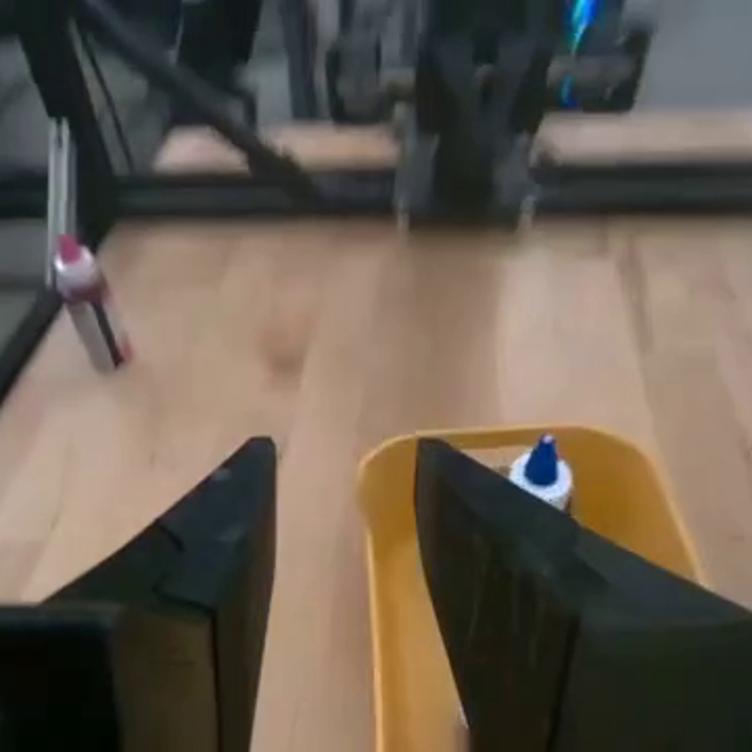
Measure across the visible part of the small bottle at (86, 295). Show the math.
Real size ≈ 10.8 cm
Opposite edges: (60, 238), (118, 366)
Apparent size = √((118 − 60)² + (366 − 238)²) = 141 px
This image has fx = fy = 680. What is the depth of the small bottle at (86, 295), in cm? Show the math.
Distance from the camera = focal length × real size / apparent size = 680 × 10.8 / 141 = 52.1 cm
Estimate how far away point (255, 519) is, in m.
0.080
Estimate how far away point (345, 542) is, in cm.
40.5
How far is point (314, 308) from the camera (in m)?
0.564
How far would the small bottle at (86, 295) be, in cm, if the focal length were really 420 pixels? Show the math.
Distance from the camera = focal length × real size / apparent size = 420 × 10.8 / 141 = 32.2 cm
